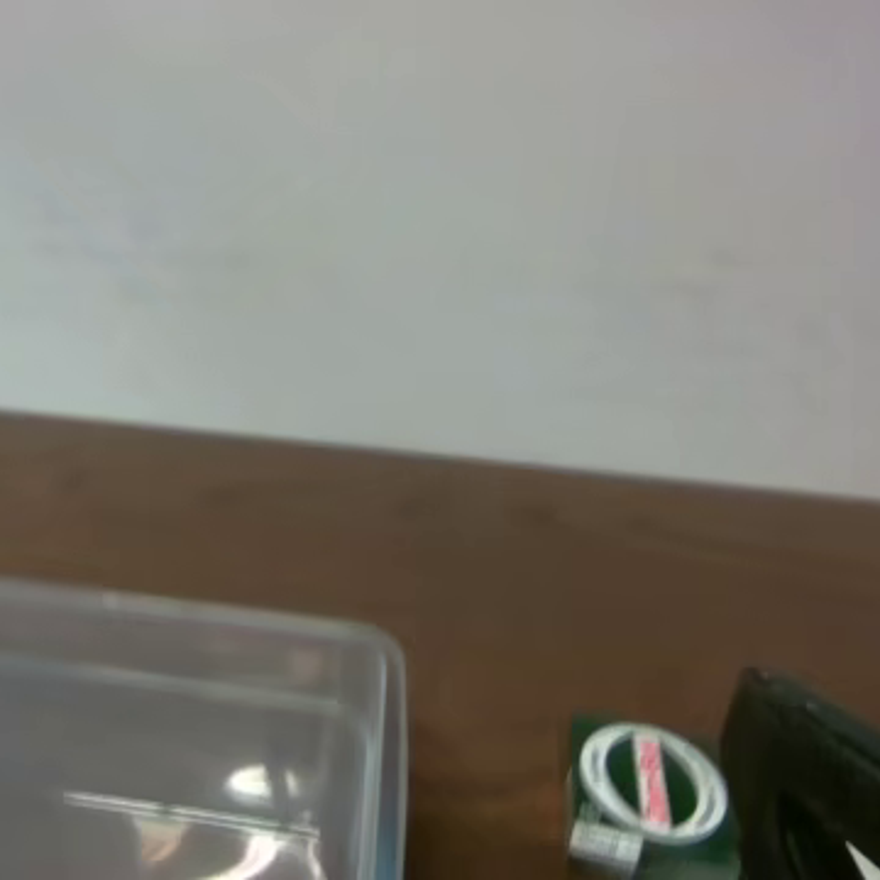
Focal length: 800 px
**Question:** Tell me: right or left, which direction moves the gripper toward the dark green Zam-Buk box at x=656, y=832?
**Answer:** right

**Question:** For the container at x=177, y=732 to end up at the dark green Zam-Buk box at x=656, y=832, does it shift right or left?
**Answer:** right

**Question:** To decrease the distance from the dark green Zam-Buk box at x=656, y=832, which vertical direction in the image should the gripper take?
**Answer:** down

